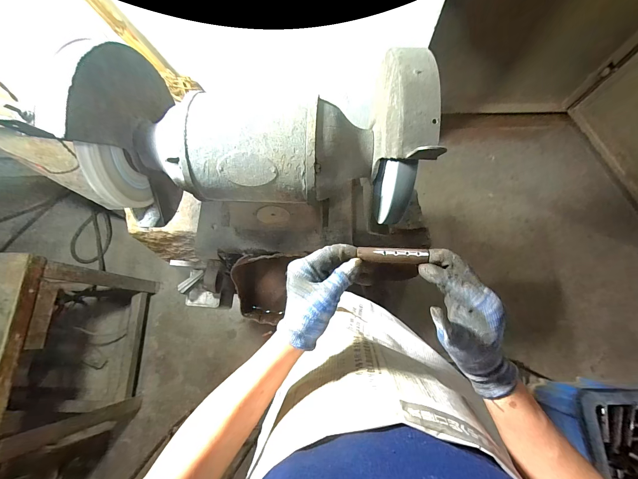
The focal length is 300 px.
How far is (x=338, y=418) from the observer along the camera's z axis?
0.968 ft

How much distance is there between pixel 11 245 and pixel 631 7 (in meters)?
2.88

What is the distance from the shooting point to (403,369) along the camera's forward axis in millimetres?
370

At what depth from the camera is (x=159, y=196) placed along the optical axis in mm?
522

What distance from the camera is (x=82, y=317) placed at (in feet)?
4.39

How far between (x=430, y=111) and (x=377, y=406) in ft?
1.02

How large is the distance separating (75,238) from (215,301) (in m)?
1.30

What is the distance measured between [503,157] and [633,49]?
1.828 ft

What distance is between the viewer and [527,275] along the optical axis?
1.35 m

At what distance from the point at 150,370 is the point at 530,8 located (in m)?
2.20

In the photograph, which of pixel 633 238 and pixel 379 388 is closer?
pixel 379 388

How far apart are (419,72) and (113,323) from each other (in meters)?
1.58

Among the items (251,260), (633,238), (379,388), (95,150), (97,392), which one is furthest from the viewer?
(633,238)

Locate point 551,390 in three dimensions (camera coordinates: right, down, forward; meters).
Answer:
(0.414, 0.269, 0.530)

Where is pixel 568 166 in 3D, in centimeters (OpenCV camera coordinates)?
(121.8, -35.6, 145.6)

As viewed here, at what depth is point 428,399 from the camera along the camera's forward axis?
0.31 metres

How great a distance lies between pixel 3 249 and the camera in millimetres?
1504

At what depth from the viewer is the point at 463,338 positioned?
284mm

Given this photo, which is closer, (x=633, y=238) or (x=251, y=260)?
(x=251, y=260)

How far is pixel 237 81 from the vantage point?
3.414ft

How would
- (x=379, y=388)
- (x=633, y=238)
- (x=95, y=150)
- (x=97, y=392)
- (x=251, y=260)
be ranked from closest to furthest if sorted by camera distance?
(x=379, y=388) → (x=95, y=150) → (x=251, y=260) → (x=97, y=392) → (x=633, y=238)

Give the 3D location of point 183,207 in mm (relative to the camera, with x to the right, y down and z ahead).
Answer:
(-353, -82, 774)
